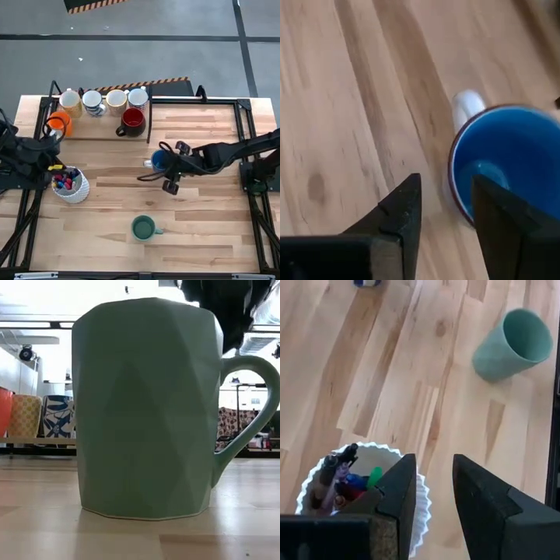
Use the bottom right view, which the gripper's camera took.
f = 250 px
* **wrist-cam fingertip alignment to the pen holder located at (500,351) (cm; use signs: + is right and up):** [11.5, 2.6]
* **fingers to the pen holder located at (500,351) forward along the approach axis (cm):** 28.6
